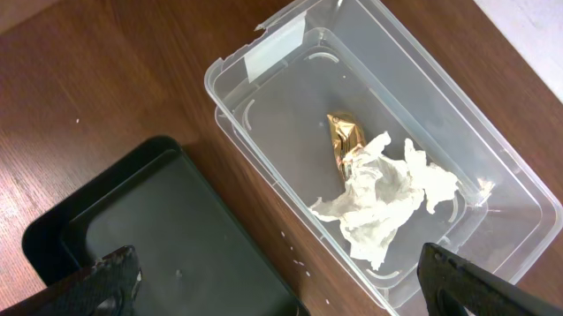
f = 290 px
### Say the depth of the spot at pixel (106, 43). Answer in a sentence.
I'd estimate 14.3 inches.

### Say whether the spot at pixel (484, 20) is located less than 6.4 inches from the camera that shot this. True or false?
false

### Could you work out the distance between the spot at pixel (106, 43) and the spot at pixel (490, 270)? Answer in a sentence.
My estimate is 19.8 inches.

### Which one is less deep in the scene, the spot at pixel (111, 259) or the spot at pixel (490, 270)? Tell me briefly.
Looks like the spot at pixel (111, 259).

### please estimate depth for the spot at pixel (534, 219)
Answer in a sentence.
It's roughly 10.9 inches from the lens.

